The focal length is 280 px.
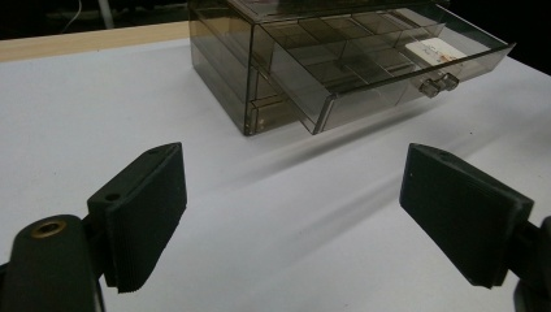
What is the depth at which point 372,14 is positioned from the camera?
28.0 centimetres

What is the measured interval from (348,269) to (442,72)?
0.519ft

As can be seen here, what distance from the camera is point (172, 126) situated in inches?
10.16

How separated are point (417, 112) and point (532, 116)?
0.167 m

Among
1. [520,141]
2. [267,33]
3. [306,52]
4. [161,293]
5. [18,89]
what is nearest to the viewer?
[161,293]

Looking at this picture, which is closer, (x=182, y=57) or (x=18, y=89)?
(x=18, y=89)

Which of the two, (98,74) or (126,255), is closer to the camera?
(126,255)

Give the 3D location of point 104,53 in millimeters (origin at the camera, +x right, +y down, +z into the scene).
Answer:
(-198, -119, 325)

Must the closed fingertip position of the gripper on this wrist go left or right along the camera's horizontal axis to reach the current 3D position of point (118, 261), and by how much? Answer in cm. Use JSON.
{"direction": "left", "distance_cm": 4.9}

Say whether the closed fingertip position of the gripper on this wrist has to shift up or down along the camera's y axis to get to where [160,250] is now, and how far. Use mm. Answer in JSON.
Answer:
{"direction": "down", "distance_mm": 27}

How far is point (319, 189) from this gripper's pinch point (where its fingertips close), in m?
0.125

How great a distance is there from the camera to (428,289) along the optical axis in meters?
0.187

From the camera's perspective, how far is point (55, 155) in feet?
0.718

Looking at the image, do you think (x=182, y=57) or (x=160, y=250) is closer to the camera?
(x=160, y=250)

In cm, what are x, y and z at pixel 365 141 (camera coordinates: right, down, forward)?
(9.0, -1.5, 28.2)

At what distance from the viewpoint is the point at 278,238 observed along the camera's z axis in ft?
0.647

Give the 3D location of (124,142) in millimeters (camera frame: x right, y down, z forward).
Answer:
(-128, -12, 238)

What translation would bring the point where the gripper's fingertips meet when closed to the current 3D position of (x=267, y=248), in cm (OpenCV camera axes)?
(-1.6, 6.1, 7.9)

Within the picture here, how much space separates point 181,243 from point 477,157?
294 millimetres

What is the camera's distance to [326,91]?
15.8 cm

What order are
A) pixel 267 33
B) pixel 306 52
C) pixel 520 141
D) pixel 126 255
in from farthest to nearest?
pixel 520 141, pixel 306 52, pixel 267 33, pixel 126 255

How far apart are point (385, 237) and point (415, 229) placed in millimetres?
28

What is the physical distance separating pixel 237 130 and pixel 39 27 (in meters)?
1.385

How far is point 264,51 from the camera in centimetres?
19.9

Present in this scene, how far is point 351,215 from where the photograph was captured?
21.9 centimetres

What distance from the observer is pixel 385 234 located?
211 mm

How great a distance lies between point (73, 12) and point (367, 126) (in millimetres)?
1652
